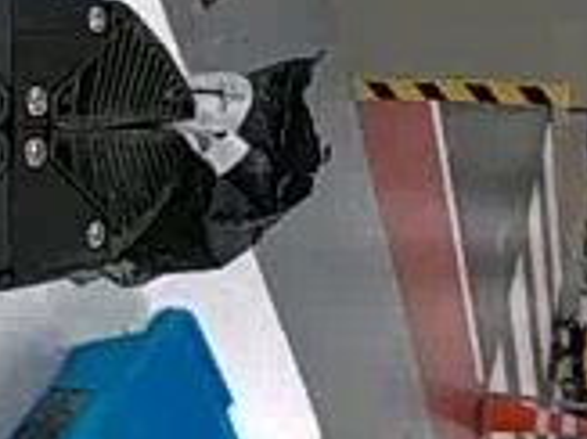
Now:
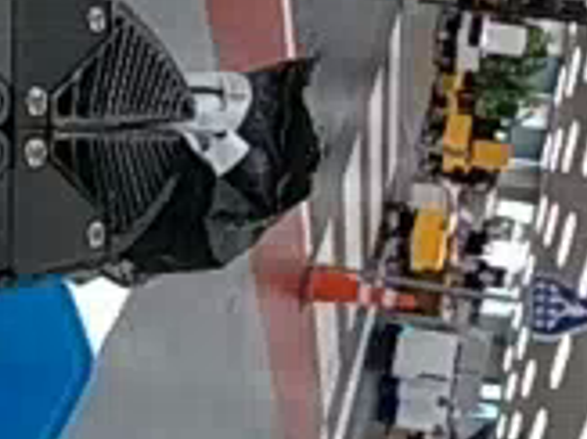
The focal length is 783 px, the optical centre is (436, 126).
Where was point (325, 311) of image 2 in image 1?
out of view
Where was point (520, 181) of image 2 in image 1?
out of view
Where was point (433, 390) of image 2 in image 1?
out of view
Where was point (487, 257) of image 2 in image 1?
out of view
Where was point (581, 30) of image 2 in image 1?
out of view
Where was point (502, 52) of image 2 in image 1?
out of view
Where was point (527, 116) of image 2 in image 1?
out of view
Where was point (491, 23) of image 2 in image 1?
out of view
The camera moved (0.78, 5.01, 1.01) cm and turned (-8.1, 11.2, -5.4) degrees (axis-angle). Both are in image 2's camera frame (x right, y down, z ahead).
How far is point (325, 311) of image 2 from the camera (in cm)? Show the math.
Same point in image 1: out of view, so can't triangulate
Estimated depth ≈ 574.6 cm
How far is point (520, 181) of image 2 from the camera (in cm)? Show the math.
Same point in image 1: out of view, so can't triangulate
Estimated depth ≈ 905.6 cm
